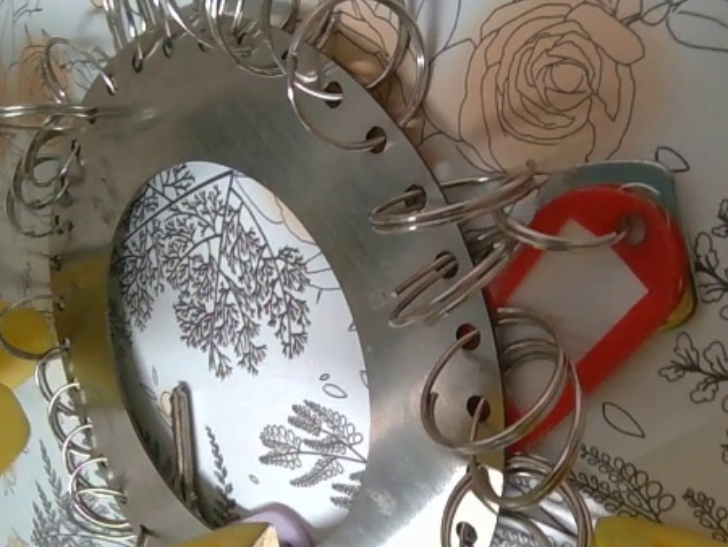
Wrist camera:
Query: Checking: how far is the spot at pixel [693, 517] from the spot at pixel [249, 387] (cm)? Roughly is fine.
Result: 9
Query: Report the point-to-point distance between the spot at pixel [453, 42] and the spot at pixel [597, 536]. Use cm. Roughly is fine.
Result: 8
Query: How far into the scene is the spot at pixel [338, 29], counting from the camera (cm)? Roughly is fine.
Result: 11
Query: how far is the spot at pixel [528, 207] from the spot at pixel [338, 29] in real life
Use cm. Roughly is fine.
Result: 5
